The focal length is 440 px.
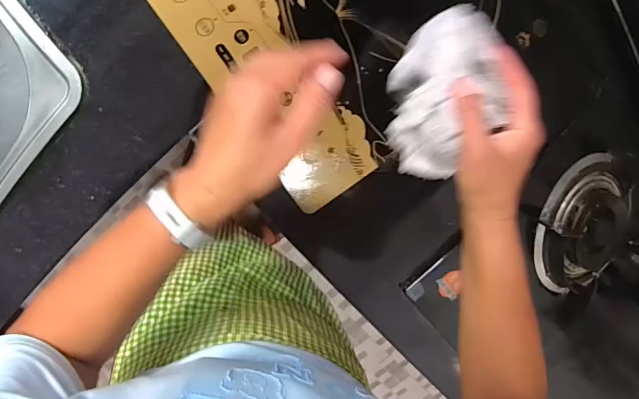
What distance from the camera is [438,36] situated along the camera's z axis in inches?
12.61

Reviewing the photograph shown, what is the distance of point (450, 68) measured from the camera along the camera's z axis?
31.0 centimetres

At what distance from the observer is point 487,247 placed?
322 mm

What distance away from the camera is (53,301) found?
0.271 meters

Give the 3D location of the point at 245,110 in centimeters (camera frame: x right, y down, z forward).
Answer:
(-4.8, -5.7, 27.3)

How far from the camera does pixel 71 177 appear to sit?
41.7 centimetres

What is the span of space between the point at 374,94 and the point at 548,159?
0.950ft

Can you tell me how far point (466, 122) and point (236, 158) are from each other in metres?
0.166

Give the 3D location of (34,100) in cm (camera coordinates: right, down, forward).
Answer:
(-30.0, -10.3, 38.0)

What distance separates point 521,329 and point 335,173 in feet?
0.739

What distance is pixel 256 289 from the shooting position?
1.857 feet

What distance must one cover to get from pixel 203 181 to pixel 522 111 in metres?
0.237

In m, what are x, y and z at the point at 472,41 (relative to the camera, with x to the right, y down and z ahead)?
(0.118, -0.119, 0.303)

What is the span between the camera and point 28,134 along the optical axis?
389 millimetres

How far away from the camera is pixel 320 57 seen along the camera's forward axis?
0.951 ft

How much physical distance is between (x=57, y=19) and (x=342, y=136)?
32.0 centimetres

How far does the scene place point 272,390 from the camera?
25.9cm
